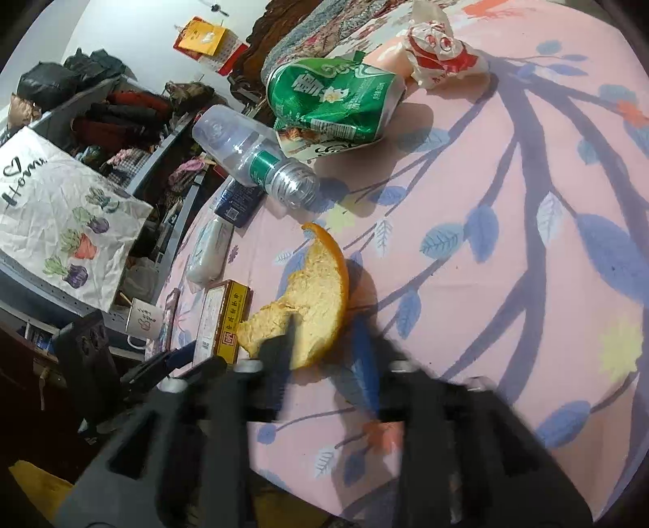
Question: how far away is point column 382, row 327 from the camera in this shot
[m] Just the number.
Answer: 0.121

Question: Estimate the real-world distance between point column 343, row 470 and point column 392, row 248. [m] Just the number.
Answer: 0.126

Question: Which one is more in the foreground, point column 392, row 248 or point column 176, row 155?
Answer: point column 392, row 248

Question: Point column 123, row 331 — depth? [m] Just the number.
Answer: 0.714

